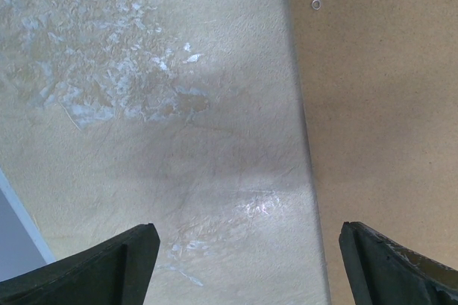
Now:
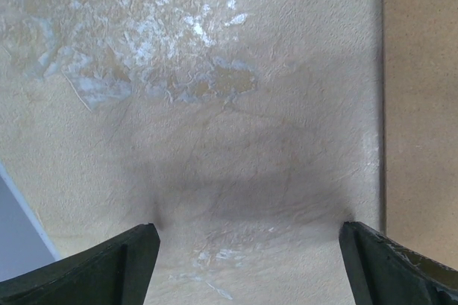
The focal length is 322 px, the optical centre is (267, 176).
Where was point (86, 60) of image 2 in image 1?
[77, 91]
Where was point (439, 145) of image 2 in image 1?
[352, 145]
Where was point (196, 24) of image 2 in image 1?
[162, 63]
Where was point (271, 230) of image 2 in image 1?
[230, 221]
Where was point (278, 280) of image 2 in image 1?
[239, 264]
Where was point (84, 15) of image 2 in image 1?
[76, 58]
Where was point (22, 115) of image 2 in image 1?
[24, 136]
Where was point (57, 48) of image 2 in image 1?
[54, 83]
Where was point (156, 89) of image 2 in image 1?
[132, 112]
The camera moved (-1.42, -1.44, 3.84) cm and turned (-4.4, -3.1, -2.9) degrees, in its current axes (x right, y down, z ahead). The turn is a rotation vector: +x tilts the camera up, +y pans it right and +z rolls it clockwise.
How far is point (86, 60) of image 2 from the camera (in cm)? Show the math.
In image 1: (77, 91)
Lens distortion: small
With the camera's turn undone = (77, 91) rotated by (4.4, 3.1, 2.9) degrees = (101, 58)
Shift in x = 101 - 86 = 15 px
Pixels from centre = 101 - 267 = -166 px
Depth = (focal length · move right - pixels from centre · move ahead) / shift = (322 · (-1.42) - (-166) · 3.84) / 15 = (-457.24 - (-637.44)) / 15 = 180.2 / 15 = 12.0 cm
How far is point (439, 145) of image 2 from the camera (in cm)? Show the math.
In image 1: (352, 145)
Lens distortion: small
With the camera's turn undone = (352, 145) rotated by (4.4, 3.1, 2.9) degrees = (374, 124)
Shift in x = 374 - 439 = -65 px
Pixels from centre = 374 - 267 = 107 px
Depth = (focal length · move right - pixels from centre · move ahead) / shift = (322 · (-1.42) - 107 · 3.84) / (-65) = (-457.24 - 410.88) / (-65) = -868.12 / (-65) = 13.4 cm
